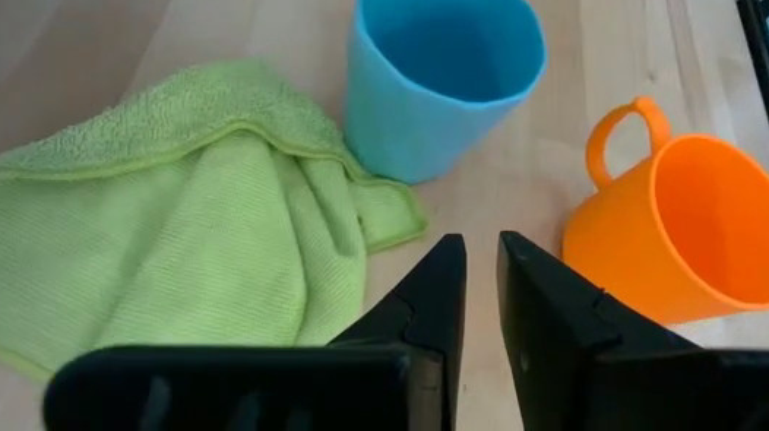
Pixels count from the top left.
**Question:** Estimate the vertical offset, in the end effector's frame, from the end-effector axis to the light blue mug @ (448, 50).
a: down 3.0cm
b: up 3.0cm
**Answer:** b

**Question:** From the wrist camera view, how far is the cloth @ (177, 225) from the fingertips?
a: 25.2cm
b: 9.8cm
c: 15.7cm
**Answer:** c

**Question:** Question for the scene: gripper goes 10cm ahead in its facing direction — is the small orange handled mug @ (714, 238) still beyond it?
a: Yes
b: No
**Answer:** a

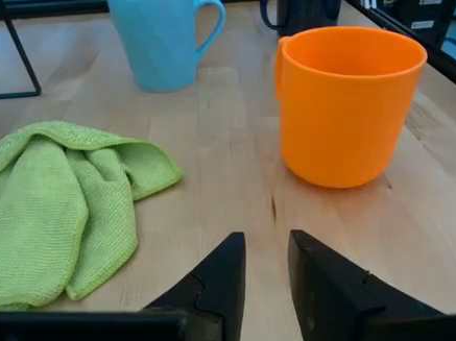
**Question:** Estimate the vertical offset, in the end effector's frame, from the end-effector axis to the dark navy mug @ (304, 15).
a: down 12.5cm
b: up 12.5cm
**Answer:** b

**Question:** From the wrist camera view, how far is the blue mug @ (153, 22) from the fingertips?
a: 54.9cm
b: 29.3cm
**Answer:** b

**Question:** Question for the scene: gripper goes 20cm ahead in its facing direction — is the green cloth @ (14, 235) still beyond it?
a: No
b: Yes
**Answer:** a

